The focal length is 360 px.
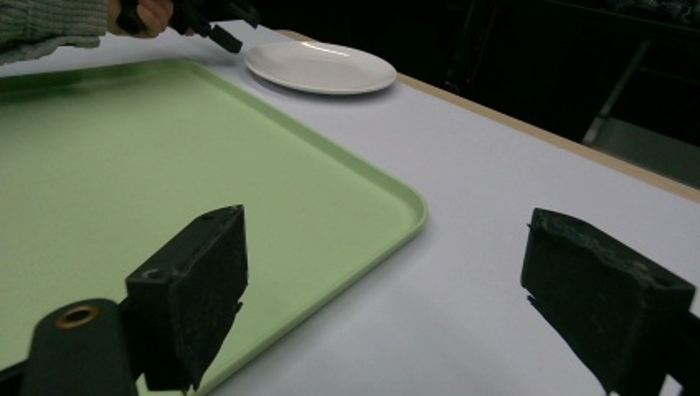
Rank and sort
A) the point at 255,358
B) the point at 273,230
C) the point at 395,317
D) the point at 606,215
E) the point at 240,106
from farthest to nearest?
the point at 240,106
the point at 606,215
the point at 273,230
the point at 395,317
the point at 255,358

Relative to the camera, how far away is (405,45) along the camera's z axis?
1.666 m

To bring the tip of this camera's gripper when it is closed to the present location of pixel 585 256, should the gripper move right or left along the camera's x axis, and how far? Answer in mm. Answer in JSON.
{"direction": "right", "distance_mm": 41}

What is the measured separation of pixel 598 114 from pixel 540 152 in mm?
1390

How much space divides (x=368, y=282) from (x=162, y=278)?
164 millimetres

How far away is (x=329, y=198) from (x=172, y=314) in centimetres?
20.6

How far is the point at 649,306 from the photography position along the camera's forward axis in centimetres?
6.2

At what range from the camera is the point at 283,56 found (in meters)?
0.520

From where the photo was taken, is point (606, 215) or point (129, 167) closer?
point (129, 167)

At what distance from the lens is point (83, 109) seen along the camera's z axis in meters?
0.330

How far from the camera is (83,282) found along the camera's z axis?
18.9cm

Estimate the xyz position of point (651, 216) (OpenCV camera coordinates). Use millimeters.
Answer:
(260, 17, 306)

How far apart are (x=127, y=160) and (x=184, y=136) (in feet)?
0.172

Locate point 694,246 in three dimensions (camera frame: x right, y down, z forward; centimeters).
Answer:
(27.0, 3.8, 27.9)

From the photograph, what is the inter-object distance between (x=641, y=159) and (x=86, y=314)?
71.72 inches

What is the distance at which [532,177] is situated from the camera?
1.105 ft

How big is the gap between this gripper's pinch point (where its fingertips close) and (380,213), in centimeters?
14.8

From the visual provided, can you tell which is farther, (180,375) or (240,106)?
(240,106)

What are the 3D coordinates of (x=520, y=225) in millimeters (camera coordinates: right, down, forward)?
(132, 21, 276)

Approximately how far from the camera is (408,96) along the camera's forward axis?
45.8 centimetres

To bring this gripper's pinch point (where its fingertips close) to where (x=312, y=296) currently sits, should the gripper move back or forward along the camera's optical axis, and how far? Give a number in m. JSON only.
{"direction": "forward", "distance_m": 0.084}

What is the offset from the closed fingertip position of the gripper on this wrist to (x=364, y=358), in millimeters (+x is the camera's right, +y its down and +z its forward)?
(-2, 73, 64)

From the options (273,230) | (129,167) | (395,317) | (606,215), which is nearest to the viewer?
(395,317)

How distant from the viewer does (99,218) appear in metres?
0.226

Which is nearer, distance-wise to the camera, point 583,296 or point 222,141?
point 583,296

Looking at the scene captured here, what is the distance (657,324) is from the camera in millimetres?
63

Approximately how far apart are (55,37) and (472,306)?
423mm
